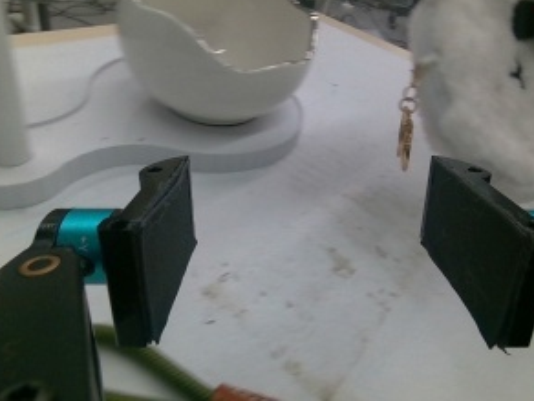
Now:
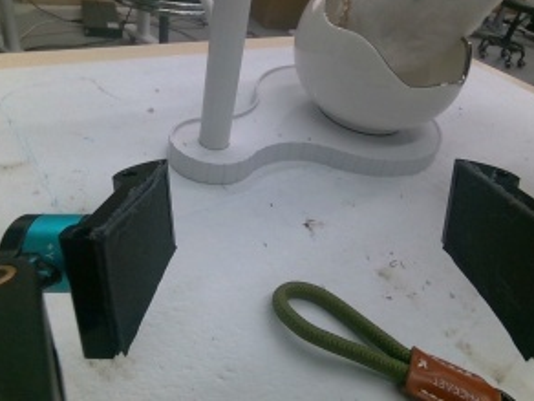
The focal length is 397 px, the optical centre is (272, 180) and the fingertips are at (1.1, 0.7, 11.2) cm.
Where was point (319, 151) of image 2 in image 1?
[153, 152]
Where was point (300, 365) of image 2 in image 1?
out of view
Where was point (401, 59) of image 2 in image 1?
[242, 38]
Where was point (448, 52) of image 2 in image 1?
[293, 25]
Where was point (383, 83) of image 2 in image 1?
[210, 68]
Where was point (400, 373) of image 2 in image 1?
out of view
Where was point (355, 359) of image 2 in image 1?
out of view
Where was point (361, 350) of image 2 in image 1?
out of view
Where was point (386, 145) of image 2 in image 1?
[237, 136]
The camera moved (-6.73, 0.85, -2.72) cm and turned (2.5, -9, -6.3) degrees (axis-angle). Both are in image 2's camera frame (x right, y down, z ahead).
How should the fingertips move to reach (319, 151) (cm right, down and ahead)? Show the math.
Same point in image 1: (153, 152)
Lens distortion: small
Corrected for the turn = (153, 152) rotated by (-2.5, 9, 6.3) degrees = (221, 161)
Shift in x = 221 - 319 = -98 px
Pixels from centre = 221 - 272 = -51 px
Depth = (focal length * move right - pixels from centre * move ahead) / shift = (397 * (-6.73) - (-51) * (-2.72)) / (-98) = (-2671.81 - 138.72) / (-98) = -2810.53 / (-98) = 28.7 cm
Right of the camera = (x - centre x) * depth / focal length = (319 - 272) * 28.7 / 397 = 3.4 cm
Down from the camera = (y - centre y) * depth / focal length = (151 - 180) * 28.7 / 397 = -2.1 cm
From the fingertips = (right, down, depth) - fingertips = (3.4, -2.1, 28.7) - (1.1, 0.7, 11.2) = (2.3, -2.8, 17.5) cm
Between the fingers? no
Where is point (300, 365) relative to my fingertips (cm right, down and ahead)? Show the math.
Same point in image 1: out of view, so can't triangulate
Depth by eye: about 16.6 cm
Right of the camera = (x - centre x) * depth / focal length = (300 - 272) * 16.6 / 397 = 1.2 cm
Down from the camera = (y - centre y) * depth / focal length = (365 - 180) * 16.6 / 397 = 7.7 cm
From the fingertips = (right, down, depth) - fingertips = (1.2, 7.7, 16.6) - (1.1, 0.7, 11.2) = (0.1, 7.0, 5.4) cm
Between the fingers? no
